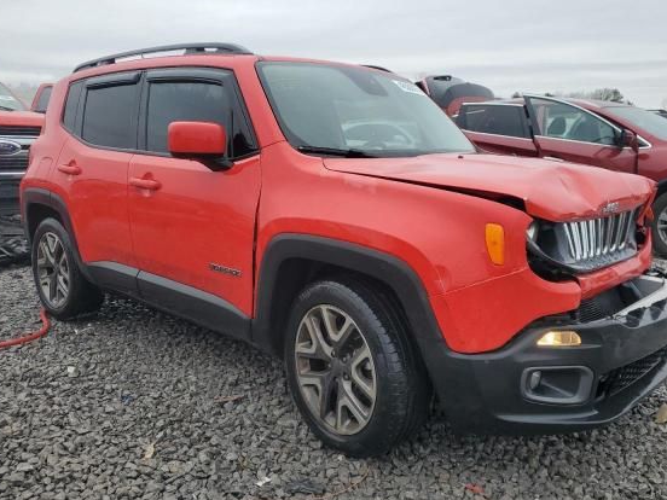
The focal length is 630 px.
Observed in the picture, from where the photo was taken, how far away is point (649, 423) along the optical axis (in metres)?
3.04

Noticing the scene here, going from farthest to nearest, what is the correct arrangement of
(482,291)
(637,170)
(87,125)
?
(637,170)
(87,125)
(482,291)

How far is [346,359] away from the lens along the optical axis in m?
2.75

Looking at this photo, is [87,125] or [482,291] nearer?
[482,291]

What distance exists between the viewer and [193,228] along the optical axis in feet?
10.9

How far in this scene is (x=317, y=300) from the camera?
277 cm

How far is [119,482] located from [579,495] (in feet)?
6.31

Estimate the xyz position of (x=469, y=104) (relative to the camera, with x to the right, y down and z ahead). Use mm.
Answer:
(1755, -1878, 8086)

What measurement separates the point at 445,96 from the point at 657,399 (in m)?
7.05

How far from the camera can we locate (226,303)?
10.6 ft

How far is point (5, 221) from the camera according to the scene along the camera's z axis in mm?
8607

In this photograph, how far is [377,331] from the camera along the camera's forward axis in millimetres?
2540

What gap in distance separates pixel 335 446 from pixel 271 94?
174 centimetres

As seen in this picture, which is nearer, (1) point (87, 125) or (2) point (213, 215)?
(2) point (213, 215)

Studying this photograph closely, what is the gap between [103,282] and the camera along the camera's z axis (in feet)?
13.7

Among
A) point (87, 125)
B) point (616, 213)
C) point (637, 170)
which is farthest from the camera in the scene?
point (637, 170)

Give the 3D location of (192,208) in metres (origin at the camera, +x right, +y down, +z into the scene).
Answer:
(-0.73, -0.22, 3.30)

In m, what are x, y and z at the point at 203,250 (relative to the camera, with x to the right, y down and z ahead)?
(-0.68, 0.00, 3.28)

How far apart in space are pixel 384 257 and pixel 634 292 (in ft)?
3.85

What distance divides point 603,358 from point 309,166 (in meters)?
1.46

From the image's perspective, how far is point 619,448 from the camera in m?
2.84

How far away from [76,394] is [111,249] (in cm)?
95
